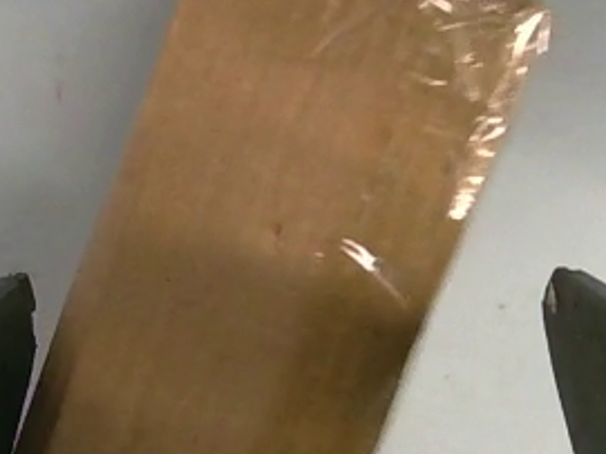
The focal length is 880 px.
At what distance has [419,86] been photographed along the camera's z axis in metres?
0.121

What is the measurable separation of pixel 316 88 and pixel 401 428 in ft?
0.454

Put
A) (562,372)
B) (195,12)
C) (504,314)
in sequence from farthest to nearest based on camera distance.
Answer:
(504,314)
(562,372)
(195,12)

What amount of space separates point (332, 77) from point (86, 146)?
10.9 centimetres

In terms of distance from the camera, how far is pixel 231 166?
0.400 ft

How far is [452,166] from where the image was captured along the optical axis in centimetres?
12.4

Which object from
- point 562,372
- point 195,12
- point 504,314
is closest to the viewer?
point 195,12

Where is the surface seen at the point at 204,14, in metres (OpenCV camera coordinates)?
(-0.014, -0.029, 0.118)

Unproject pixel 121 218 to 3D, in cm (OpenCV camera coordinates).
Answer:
(-2.5, -0.1, 12.2)

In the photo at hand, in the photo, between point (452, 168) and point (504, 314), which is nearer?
point (452, 168)

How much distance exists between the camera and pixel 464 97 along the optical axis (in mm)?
122

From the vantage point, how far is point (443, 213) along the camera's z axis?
125mm

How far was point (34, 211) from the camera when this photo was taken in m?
0.213

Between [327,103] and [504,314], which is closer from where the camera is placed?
[327,103]

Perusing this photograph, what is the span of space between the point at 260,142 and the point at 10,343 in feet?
0.160

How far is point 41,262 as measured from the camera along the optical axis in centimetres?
21.6

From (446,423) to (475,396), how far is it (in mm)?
11

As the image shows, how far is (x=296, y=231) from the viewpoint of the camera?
124mm

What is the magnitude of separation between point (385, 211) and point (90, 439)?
0.176 ft

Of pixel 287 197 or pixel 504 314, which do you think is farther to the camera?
pixel 504 314

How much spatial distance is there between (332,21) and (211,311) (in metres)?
0.044

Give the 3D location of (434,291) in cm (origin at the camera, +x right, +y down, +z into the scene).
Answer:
(1.9, 1.0, 12.8)

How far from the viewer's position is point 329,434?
129 mm
